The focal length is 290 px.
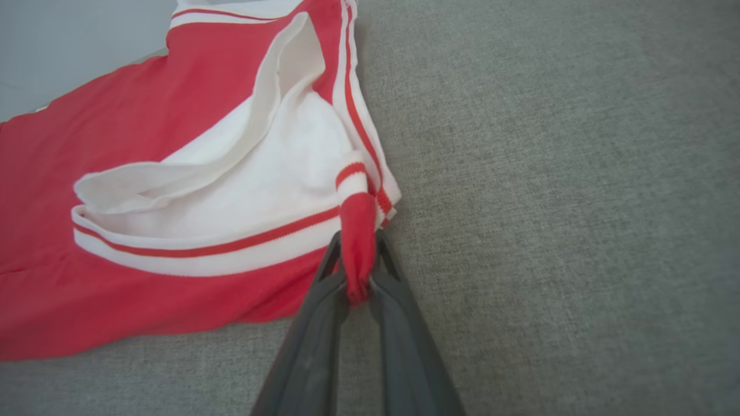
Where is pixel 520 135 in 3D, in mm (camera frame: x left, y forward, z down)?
(-61, 114, -29)

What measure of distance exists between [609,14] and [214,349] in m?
0.236

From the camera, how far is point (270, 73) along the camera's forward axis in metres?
0.131

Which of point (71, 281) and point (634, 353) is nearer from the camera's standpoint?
point (634, 353)

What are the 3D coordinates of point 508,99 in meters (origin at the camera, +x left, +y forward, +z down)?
(-0.060, 0.123, -0.047)

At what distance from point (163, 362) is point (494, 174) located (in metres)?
0.147

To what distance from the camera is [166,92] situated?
0.555 ft

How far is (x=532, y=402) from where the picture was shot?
0.078 meters

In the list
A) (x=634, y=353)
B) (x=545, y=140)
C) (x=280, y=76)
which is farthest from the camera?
(x=280, y=76)

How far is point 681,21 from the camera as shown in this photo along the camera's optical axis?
12.7 cm

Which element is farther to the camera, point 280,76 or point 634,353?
point 280,76

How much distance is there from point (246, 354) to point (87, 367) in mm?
77

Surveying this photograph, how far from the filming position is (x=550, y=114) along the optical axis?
0.381 ft

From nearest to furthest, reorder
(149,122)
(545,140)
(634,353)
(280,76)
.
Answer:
1. (634,353)
2. (545,140)
3. (280,76)
4. (149,122)

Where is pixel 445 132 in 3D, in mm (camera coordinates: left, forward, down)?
(-33, 123, -33)

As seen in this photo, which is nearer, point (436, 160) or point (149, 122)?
point (436, 160)

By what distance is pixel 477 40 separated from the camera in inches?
5.73

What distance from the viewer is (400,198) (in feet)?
0.370

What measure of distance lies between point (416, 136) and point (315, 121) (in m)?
0.045

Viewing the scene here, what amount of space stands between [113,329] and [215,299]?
0.051 metres

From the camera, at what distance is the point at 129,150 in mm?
152

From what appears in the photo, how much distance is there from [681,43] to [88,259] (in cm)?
28.7

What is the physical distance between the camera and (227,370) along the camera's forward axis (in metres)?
0.101
